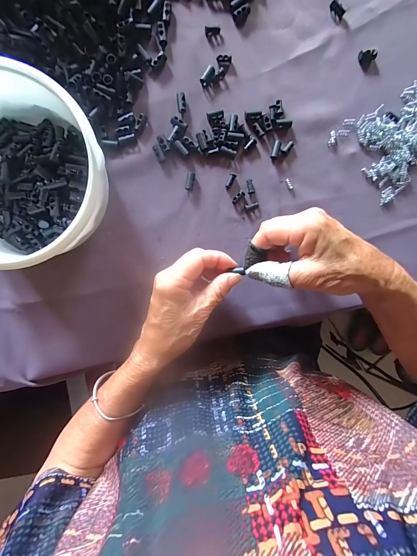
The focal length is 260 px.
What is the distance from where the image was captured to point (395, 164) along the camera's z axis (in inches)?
11.88

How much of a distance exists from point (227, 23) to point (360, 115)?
180mm

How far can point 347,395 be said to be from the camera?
29.5cm

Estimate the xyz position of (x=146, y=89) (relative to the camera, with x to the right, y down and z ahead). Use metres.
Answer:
(-0.067, -0.205, 0.279)

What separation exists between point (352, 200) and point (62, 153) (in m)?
0.322

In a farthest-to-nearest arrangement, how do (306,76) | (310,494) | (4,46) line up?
(306,76)
(4,46)
(310,494)

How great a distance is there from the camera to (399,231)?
0.320m

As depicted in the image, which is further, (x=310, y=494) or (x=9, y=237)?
(x=9, y=237)

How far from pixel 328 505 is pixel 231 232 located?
0.242m

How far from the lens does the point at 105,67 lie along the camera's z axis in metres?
0.263

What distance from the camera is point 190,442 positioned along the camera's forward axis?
22.0 cm

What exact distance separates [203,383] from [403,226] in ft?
1.017

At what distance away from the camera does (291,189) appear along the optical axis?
0.987 feet

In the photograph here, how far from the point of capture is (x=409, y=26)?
0.960 ft

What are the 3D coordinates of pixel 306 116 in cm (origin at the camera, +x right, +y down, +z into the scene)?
(11.2, -18.4, 29.3)

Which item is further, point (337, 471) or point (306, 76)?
point (306, 76)

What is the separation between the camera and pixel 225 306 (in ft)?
1.005

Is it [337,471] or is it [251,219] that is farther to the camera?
[251,219]

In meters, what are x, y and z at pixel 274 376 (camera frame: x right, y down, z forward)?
(0.076, 0.113, 0.296)

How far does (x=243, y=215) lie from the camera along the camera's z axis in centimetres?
30.0

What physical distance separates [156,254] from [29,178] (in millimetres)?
143

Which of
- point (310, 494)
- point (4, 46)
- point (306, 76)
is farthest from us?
point (306, 76)

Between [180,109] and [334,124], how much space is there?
176 millimetres
